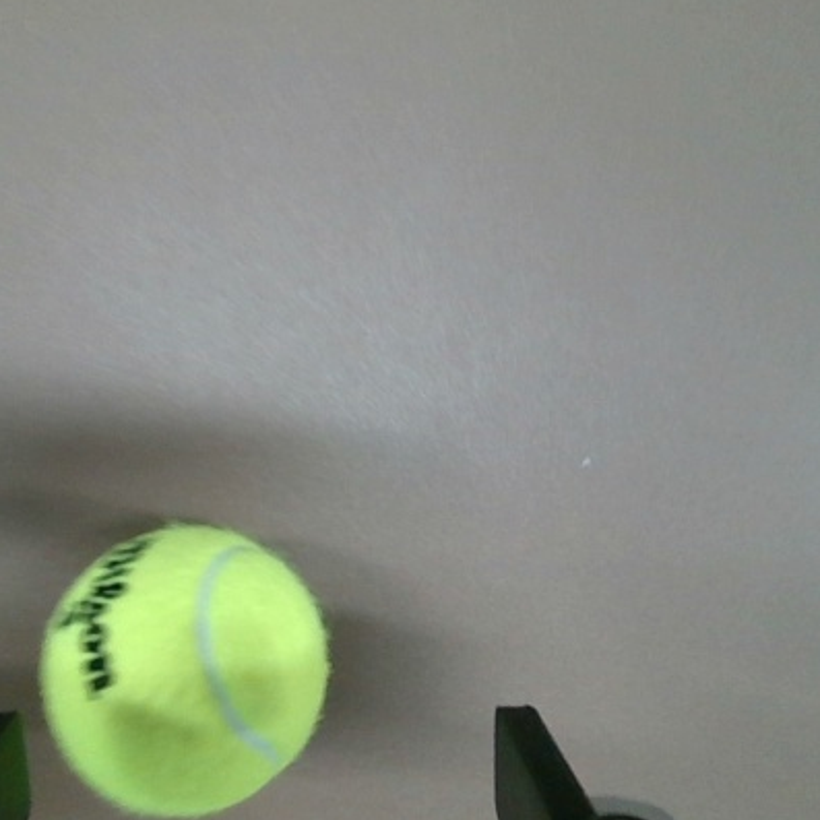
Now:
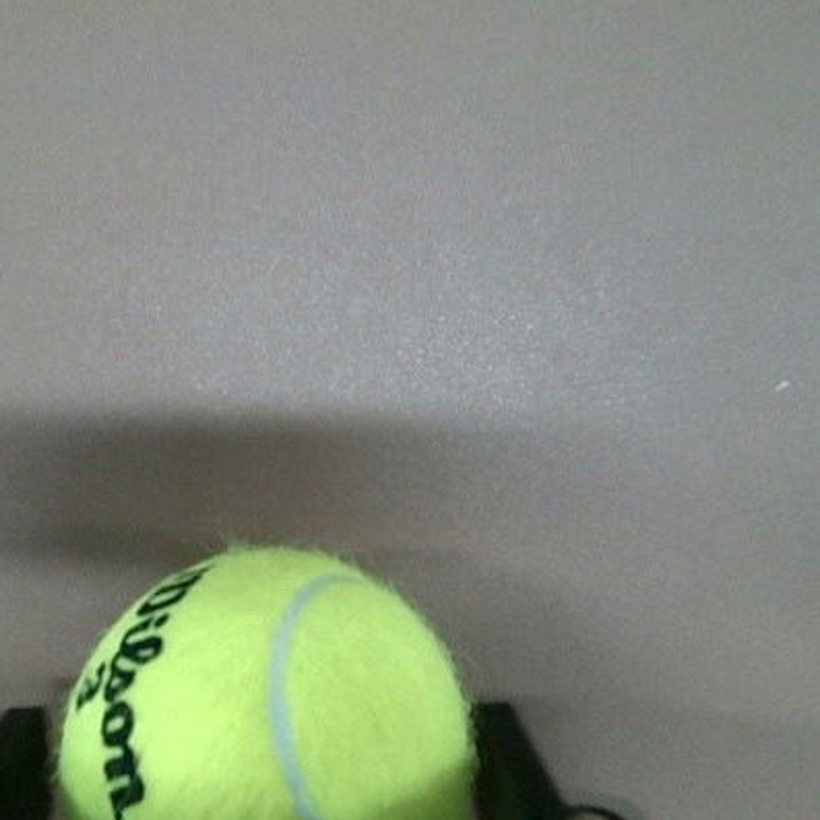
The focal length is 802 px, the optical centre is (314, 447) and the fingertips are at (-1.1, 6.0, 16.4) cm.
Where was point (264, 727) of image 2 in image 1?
[192, 639]
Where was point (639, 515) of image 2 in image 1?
[478, 538]
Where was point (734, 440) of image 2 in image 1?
[549, 495]
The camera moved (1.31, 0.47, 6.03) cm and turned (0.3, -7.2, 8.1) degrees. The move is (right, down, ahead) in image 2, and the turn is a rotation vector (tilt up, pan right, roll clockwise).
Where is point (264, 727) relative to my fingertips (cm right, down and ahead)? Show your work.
In image 1: (192, 639)
Lens distortion: small
Corrected for the turn = (192, 639) rotated by (-0.3, 7.2, -8.1) degrees = (322, 650)
Shift in y = 650 - 727 = -77 px
Pixels from centre = 650 - 447 = 203 px
Depth = (focal length * move down - pixels from centre * move ahead) / shift = (802 * 0.47 - 203 * 6.03) / (-77) = (376.94 - 1224.09) / (-77) = -847.15 / (-77) = 11.0 cm
Right of the camera = (x - centre x) * depth / focal length = (264 - 314) * 11.0 / 802 = -0.7 cm
Down from the camera = (y - centre y) * depth / focal length = (727 - 447) * 11.0 / 802 = 3.8 cm
Offset = (right, down, depth) - fingertips = (-0.7, 3.8, 11.0) - (-1.1, 6.0, 16.4) = (0.4, -2.2, -5.4) cm
Between the fingers? no
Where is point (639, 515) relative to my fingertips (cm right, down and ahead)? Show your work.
In image 1: (478, 538)
Lens distortion: small
Corrected for the turn = (478, 538) rotated by (-0.3, 7.2, -8.1) degrees = (598, 513)
Shift in x = 598 - 639 = -41 px
Pixels from centre = 598 - 314 = 284 px
Depth = (focal length * move right - pixels from centre * move ahead) / shift = (802 * 1.31 - 284 * 6.03) / (-41) = (1050.62 - 1712.52) / (-41) = -661.9 / (-41) = 16.1 cm
Right of the camera = (x - centre x) * depth / focal length = (639 - 314) * 16.1 / 802 = 6.5 cm
Down from the camera = (y - centre y) * depth / focal length = (515 - 447) * 16.1 / 802 = 1.4 cm
Offset = (right, down, depth) - fingertips = (6.5, 1.4, 16.1) - (-1.1, 6.0, 16.4) = (7.6, -4.6, -0.3) cm
Between the fingers? no
